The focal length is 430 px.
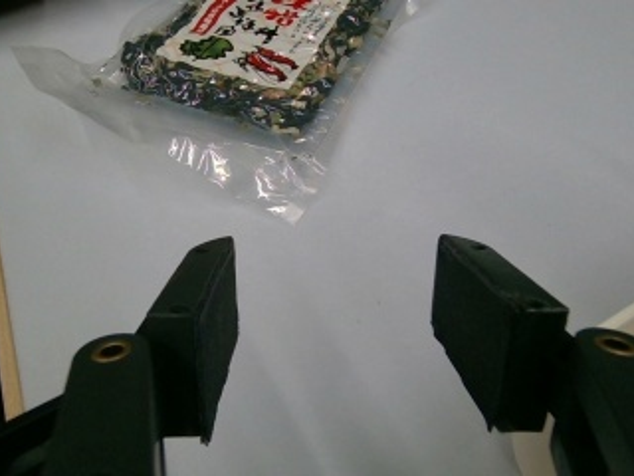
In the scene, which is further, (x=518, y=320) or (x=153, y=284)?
(x=153, y=284)

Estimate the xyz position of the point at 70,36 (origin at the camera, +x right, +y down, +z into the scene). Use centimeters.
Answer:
(-19.5, -15.9, 33.1)

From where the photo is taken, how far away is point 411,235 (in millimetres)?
219

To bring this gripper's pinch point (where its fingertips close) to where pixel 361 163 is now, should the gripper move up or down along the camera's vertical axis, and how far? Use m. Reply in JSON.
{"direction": "up", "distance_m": 0.049}

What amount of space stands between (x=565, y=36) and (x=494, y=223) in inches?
7.69

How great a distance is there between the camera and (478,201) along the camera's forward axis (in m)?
0.231

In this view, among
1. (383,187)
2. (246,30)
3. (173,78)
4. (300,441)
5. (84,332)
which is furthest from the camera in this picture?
(246,30)

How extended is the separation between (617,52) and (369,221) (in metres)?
0.238

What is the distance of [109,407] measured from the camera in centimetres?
5.4

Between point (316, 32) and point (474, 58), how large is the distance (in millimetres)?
113

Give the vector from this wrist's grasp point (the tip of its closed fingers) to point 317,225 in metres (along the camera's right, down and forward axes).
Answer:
(-0.004, -0.013, 0.110)

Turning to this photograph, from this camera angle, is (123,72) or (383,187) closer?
(383,187)

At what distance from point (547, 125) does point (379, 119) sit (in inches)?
3.99

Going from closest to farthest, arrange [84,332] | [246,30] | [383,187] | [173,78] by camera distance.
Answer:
[84,332] < [383,187] < [173,78] < [246,30]

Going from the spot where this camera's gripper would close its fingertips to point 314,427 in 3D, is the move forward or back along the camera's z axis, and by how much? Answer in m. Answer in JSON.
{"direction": "forward", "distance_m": 0.054}

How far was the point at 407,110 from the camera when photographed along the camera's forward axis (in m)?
0.274

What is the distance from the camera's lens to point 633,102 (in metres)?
0.278

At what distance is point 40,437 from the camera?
0.062m

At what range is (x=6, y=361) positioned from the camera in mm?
187

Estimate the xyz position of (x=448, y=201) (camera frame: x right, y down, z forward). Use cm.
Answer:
(7.0, -1.9, 23.2)

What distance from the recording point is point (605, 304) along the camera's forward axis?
0.644 ft

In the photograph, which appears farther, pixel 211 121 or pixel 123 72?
pixel 123 72

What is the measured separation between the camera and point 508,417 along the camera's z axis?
0.249 feet

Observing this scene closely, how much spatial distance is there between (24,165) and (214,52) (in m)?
0.139

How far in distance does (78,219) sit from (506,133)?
0.820 feet

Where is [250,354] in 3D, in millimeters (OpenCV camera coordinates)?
(-29, 50, 184)

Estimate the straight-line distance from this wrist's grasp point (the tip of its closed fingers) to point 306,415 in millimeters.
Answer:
85
